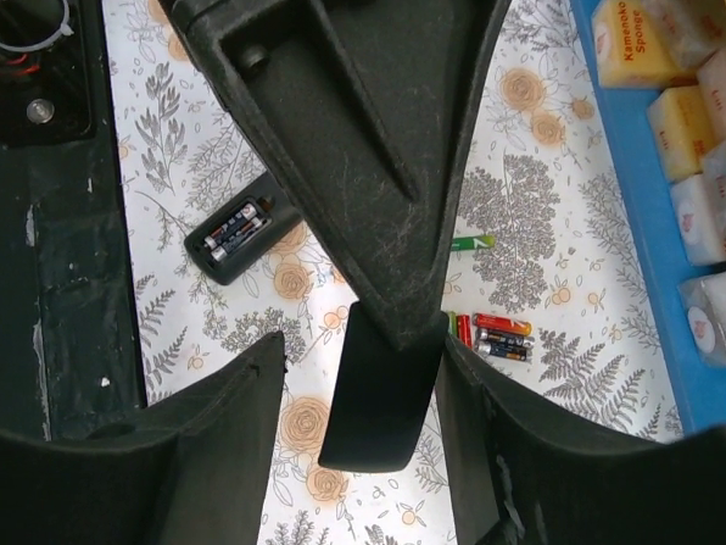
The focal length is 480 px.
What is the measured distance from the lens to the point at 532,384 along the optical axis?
36.2 cm

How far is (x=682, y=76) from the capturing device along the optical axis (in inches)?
15.10

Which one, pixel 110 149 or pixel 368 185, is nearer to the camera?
pixel 368 185

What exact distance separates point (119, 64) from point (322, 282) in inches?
9.47

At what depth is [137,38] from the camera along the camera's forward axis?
38.9cm

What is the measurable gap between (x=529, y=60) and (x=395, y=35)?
36.6 cm

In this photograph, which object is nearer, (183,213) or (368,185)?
(368,185)

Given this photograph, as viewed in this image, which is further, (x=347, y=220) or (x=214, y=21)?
(x=347, y=220)

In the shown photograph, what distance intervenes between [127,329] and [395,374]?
288 millimetres

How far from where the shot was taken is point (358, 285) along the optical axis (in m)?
0.110

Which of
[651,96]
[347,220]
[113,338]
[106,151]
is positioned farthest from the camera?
[651,96]

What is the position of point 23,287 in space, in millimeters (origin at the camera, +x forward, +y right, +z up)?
(344, -247, -11)

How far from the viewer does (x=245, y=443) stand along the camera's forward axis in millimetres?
96

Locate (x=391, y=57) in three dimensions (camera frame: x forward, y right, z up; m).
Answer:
(0.103, 0.006, 0.046)

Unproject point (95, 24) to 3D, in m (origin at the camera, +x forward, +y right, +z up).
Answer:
(0.393, -0.220, 0.203)

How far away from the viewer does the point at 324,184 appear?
104 mm

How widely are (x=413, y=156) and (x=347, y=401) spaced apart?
64mm

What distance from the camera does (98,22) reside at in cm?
39.3

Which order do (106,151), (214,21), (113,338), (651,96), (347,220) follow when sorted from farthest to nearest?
1. (651,96)
2. (106,151)
3. (113,338)
4. (347,220)
5. (214,21)

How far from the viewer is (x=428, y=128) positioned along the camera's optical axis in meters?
0.108

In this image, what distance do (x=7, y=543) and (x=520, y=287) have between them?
0.370m

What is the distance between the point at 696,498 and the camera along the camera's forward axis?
0.036 metres

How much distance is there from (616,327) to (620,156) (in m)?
0.141
